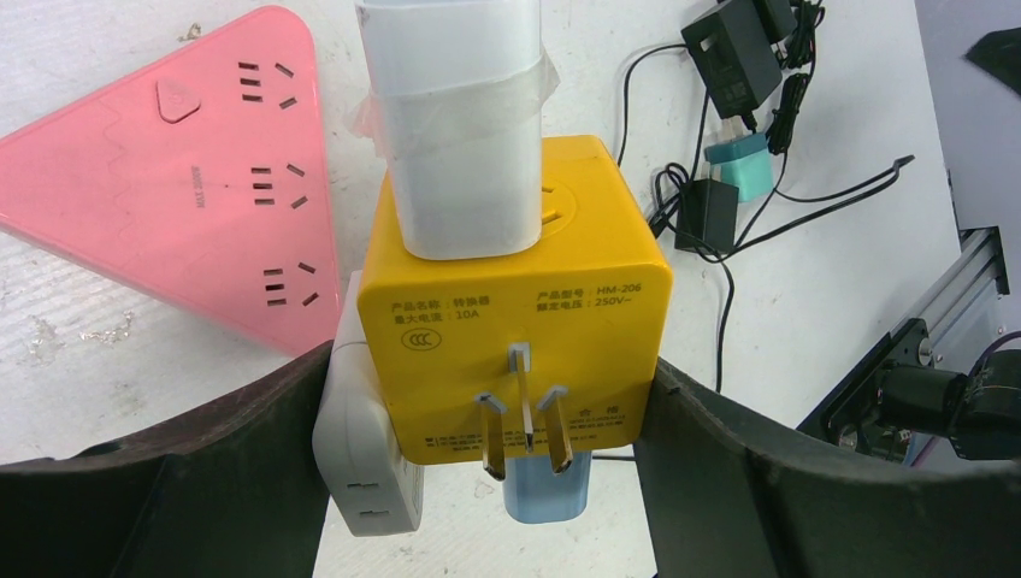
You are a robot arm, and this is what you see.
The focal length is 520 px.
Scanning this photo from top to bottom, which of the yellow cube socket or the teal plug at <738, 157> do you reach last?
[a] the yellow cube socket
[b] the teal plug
a
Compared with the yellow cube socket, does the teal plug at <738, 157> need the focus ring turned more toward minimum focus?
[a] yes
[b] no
b
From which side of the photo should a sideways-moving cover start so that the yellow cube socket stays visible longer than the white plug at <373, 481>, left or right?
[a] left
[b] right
a
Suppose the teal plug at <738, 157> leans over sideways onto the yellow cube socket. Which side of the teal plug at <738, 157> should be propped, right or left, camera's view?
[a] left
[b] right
a
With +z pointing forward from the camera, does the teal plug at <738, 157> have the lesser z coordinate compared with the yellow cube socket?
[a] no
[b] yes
a
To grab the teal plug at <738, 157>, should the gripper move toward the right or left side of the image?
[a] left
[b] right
b
